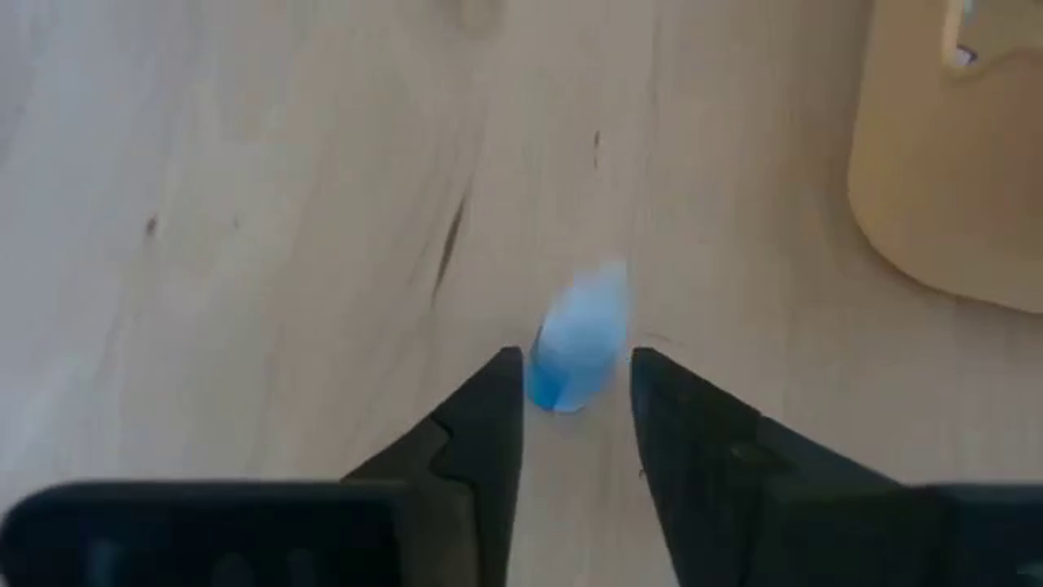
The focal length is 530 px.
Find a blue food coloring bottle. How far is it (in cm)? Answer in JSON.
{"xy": [576, 346], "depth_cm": 12.1}
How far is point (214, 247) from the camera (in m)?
0.138
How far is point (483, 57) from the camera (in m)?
0.152
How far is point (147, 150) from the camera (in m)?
0.146
